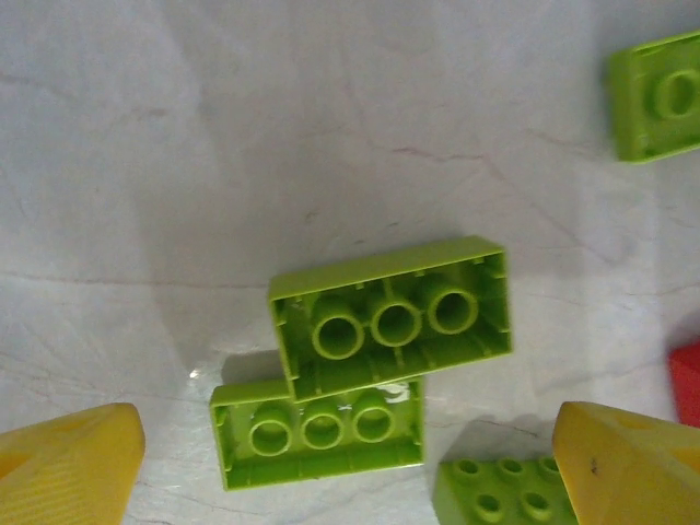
1. When listing objects in order starting from the image's left edge, does the green brick located at (506, 491) come before or after the gripper?
after
2. Would a sideways shift to the camera's right take the gripper toward or away from the green brick located at (506, 491)?
toward
